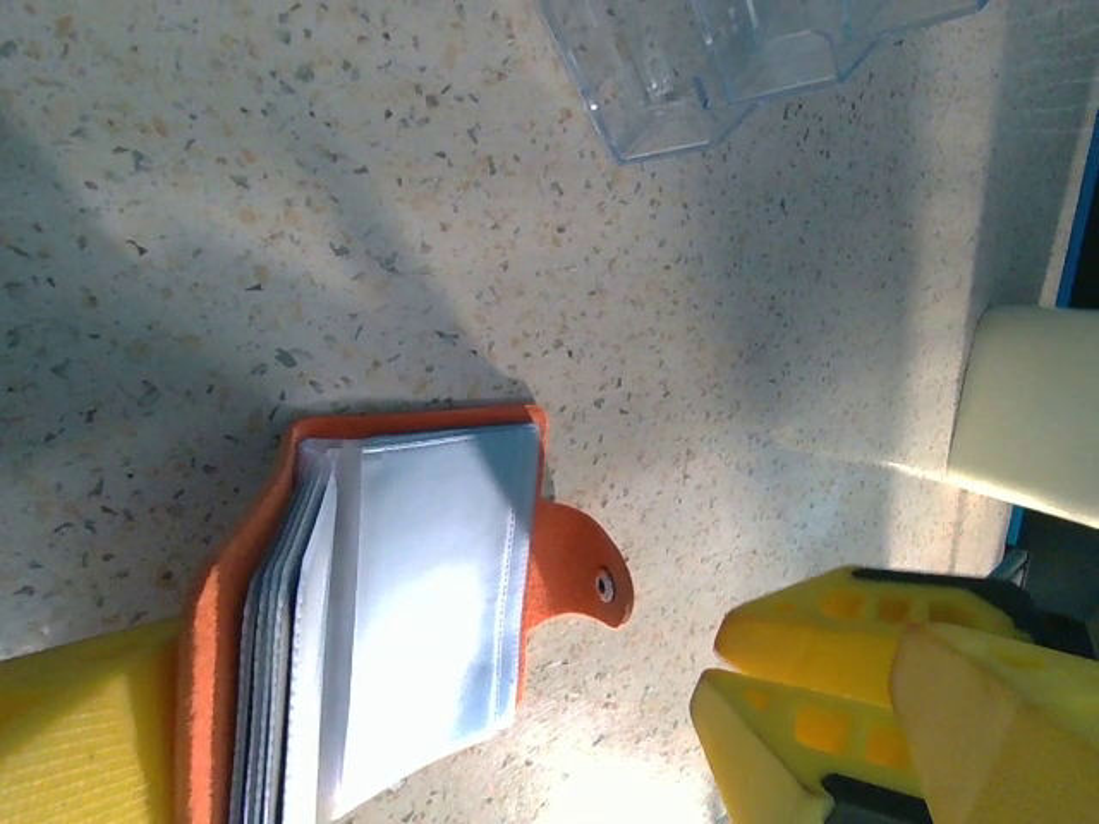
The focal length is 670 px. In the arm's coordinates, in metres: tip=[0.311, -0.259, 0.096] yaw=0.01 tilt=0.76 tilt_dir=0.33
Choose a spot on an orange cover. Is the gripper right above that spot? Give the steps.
Orange cover: pixel (574, 550)
Where the gripper would land: (337, 505)
Gap right in the picture ≈ 0.070 m
Gap up in the picture ≈ -0.033 m
Picture right, in the arm's axes = (cos(yaw), sin(yaw)) = (cos(0.01), sin(0.01)) = (1.000, 0.010)
Picture up, in the arm's axes = (-sin(yaw), cos(yaw)) = (-0.010, 1.000)
Move = gap right * picture right + gap up * picture up = 0.070 * (1.000, 0.010) + (-0.033) * (-0.010, 1.000) = (0.070, -0.032) m
Goal = tip + move = (0.311, -0.259) + (0.070, -0.032) = (0.381, -0.291) m
Length of the move = sqrt(0.070^2 + (-0.032)^2) = 0.077 m
Lined up (within 0.02 m)? 0.077 >= 0.02, so no
